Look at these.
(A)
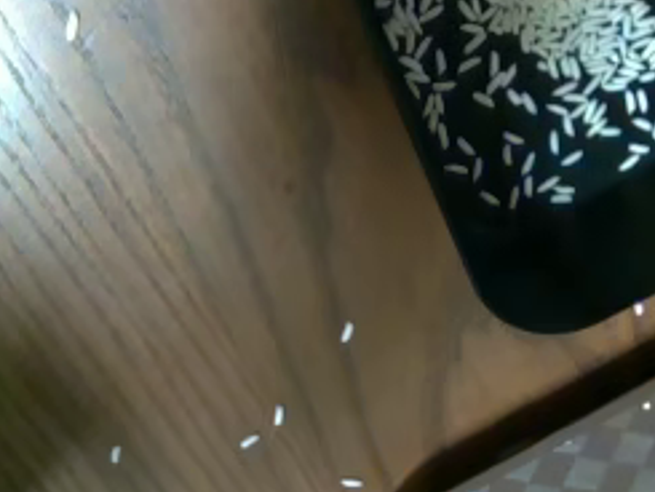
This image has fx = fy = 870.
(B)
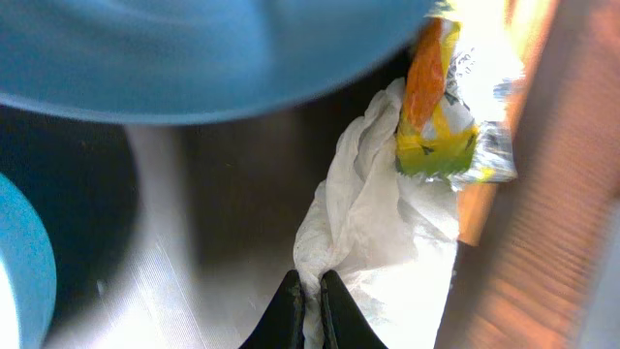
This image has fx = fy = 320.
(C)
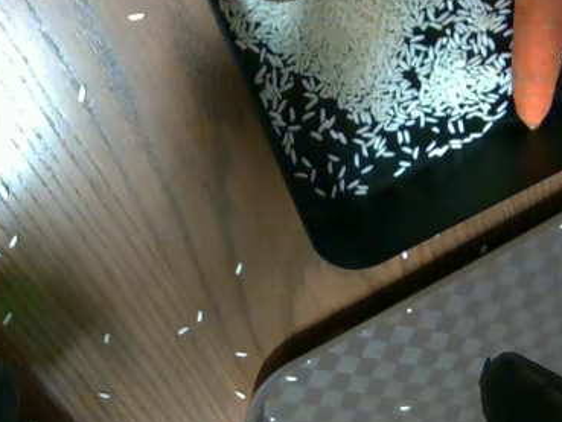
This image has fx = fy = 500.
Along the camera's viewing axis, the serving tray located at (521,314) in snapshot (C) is 30.3 cm out.
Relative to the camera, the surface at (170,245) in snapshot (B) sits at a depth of 11.7 cm.
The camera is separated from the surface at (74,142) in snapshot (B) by 10.6 cm.
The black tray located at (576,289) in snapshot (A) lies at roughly 21.3 cm from the camera.
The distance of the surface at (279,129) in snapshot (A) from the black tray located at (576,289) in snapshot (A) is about 8.4 cm.
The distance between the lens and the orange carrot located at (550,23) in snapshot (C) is 21.3 cm.
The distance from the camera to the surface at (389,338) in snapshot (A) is 24.8 cm.
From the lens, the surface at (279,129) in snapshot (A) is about 21.8 cm away.
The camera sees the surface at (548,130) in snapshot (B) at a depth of 17.3 cm.
